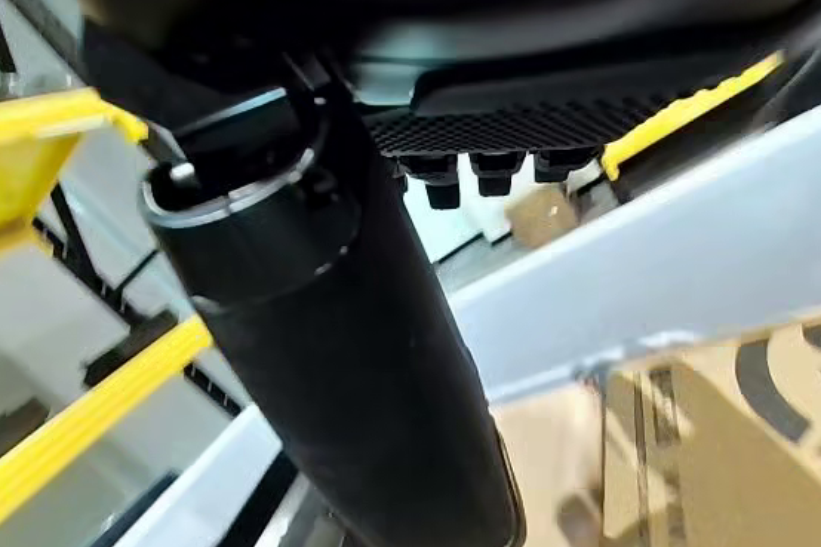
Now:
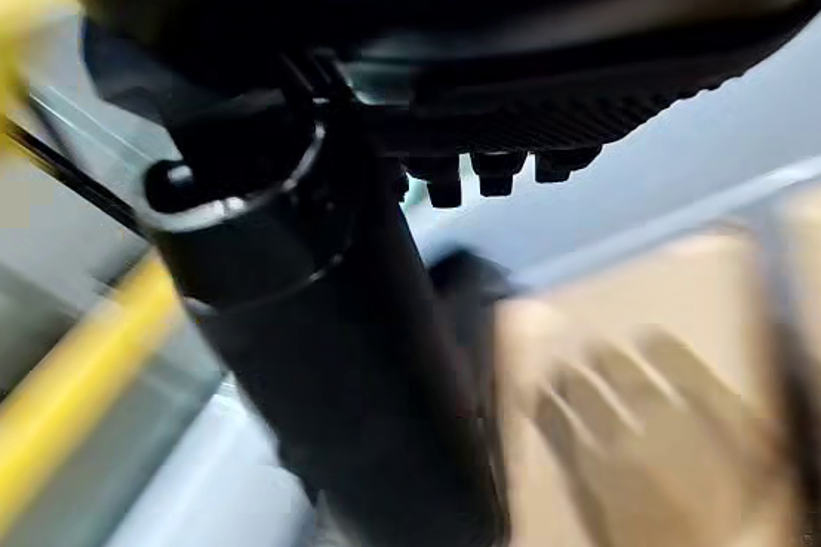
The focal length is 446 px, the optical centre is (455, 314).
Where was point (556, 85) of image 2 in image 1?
on the gripper
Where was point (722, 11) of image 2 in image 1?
on the gripper
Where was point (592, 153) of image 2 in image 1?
on the gripper
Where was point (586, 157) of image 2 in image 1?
on the gripper
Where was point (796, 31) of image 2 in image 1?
on the gripper
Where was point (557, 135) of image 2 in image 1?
on the gripper
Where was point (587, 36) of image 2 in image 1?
on the gripper
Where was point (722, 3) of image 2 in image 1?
on the gripper
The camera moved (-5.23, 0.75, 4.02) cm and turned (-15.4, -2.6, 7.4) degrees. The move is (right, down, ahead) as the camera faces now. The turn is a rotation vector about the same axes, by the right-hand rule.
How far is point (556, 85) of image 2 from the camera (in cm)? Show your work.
Match in image 1: it moves with the camera, so can't triangulate
Depth by eye ≈ 4.7 cm
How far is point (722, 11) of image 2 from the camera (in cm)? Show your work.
Match in image 1: it moves with the camera, so can't triangulate
Depth by eye ≈ 3.8 cm
